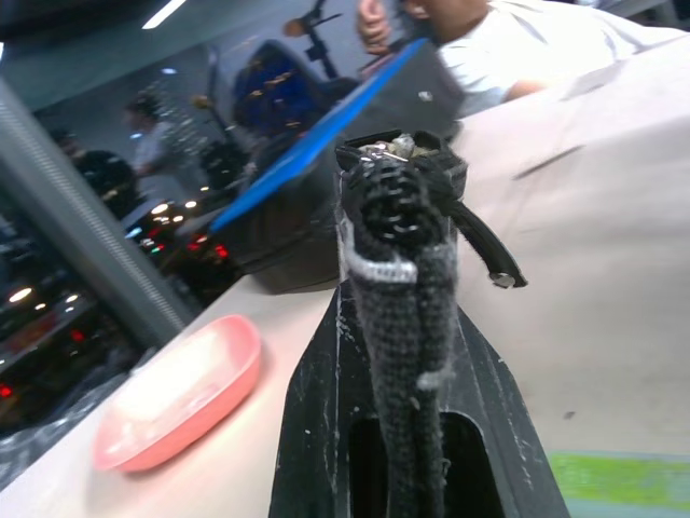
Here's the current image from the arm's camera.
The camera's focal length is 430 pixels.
Operator: The spot at pixel (x=519, y=81) closer than the spot at pixel (x=497, y=467)? (yes/no)
Robot: no
Operator: Work out how much farther the spot at pixel (x=120, y=430) lies from the camera than the spot at pixel (x=651, y=469) does.
Robot: about 20.1 cm
Operator: How far is the spot at pixel (x=598, y=153) from me, looking through this camera?
Robot: about 36.4 cm
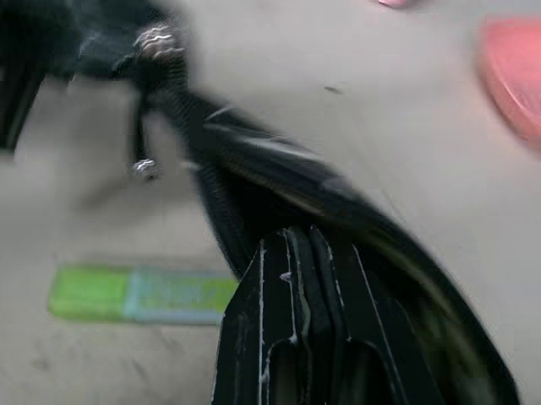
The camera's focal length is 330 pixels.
Operator: The spot at pixel (x=161, y=252) closer than the spot at pixel (x=283, y=169)? (yes/no)
Robot: no
Operator: Work out how much farther the spot at pixel (x=108, y=245) lies from the camera than the spot at pixel (x=330, y=280) does.
Robot: about 11.4 cm
Operator: How far is the spot at pixel (x=496, y=377) from me, looking through this camera?
Robot: about 7.2 cm
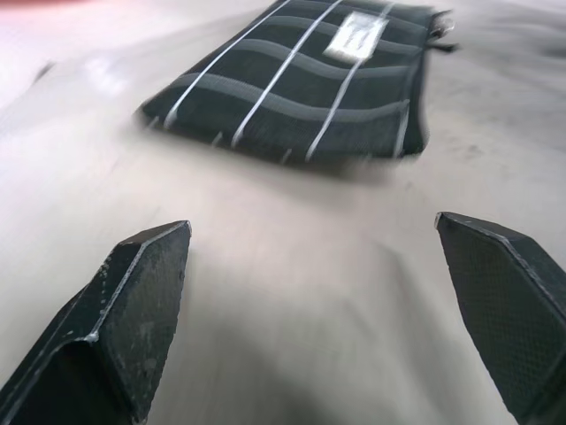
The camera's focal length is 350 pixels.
Operator: The spot at pixel (x=159, y=335) closer than the spot at pixel (x=381, y=248)? (yes/no)
Robot: yes
Operator: Work out how much farther the spot at pixel (x=465, y=208) lies from the camera than the spot at pixel (x=504, y=228) does.
Robot: about 5.8 cm
Operator: How far is the spot at pixel (x=397, y=202) from me, looking through this camera?
Robot: about 13.6 cm
